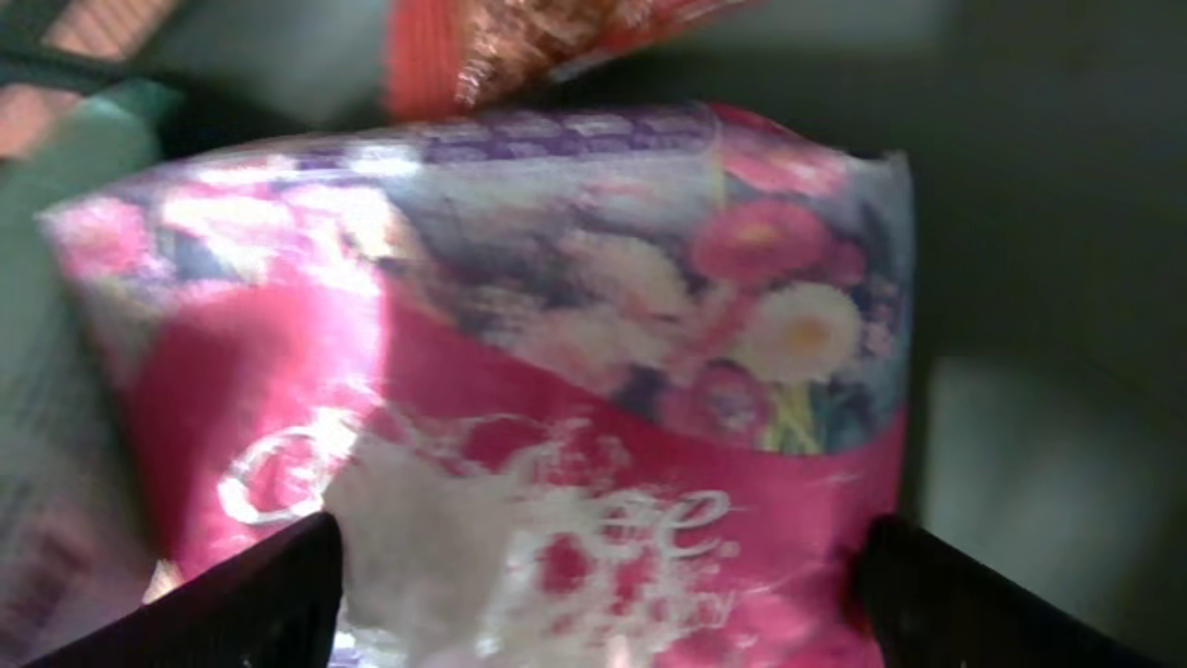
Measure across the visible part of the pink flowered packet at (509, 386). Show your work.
Actual span ≈ 12.6 cm
Opposite edges: (114, 386), (904, 386)
Span in pixels = 904 - 114 = 790 px
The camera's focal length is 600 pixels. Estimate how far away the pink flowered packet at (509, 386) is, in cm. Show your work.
Depth = focal length × actual span / span in pixels = 600 × 12.6 / 790 = 9.6 cm
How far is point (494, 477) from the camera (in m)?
0.091
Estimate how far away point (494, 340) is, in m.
0.082
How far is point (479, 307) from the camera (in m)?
0.082
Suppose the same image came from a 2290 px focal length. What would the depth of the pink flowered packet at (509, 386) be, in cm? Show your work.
Depth = focal length × actual span / span in pixels = 2290 × 12.6 / 790 = 36.5 cm
